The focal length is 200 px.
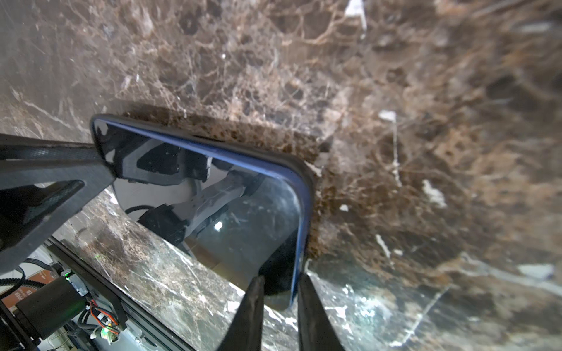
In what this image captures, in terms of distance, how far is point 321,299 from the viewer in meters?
0.105

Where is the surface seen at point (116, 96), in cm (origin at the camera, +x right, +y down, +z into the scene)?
(-10.3, -4.6, 12.3)

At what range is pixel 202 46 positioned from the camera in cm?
8.4

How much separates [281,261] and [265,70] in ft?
0.246

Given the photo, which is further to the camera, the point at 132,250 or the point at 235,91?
the point at 132,250

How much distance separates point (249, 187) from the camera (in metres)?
0.080

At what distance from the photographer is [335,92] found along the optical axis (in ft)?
0.222

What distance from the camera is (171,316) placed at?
21.7 centimetres

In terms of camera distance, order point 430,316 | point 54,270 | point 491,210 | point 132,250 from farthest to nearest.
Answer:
point 54,270
point 132,250
point 430,316
point 491,210

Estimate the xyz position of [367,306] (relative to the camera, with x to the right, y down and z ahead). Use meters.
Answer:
(0.041, 0.059, 0.093)

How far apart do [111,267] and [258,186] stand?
0.295 meters

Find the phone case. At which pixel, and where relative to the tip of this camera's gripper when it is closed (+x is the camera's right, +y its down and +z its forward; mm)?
[310,188], offset (13, -45, -16)

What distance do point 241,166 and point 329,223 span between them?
0.146 ft

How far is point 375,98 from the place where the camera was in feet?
0.208

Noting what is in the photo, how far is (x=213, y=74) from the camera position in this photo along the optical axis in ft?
0.284

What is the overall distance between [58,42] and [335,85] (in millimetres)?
186

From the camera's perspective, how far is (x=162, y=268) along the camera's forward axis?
183 mm
